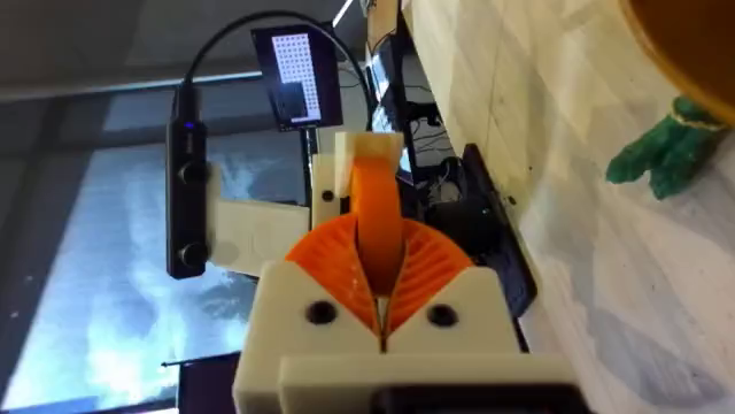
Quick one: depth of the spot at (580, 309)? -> 323 millimetres
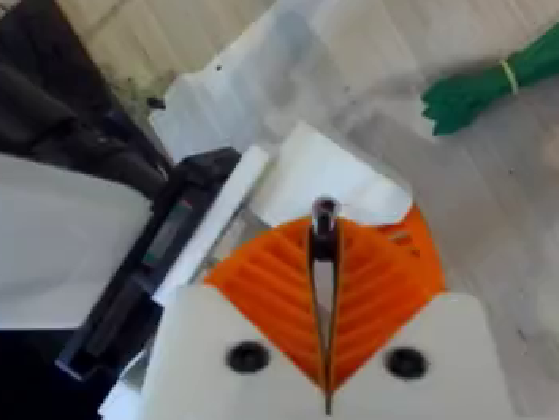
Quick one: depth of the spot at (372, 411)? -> 117 millimetres
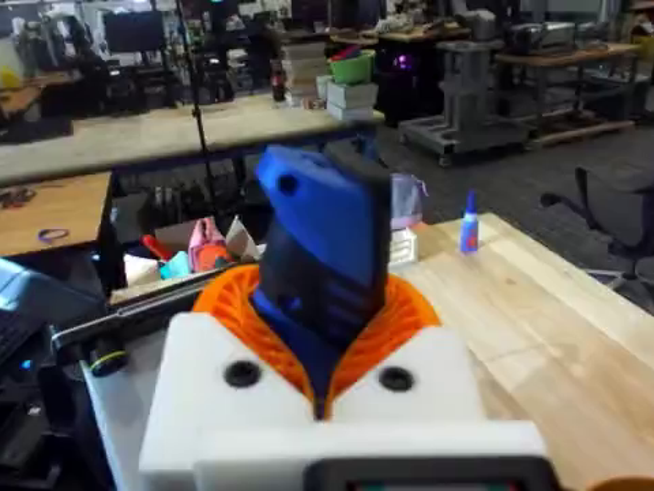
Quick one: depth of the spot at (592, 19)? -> 4222 millimetres
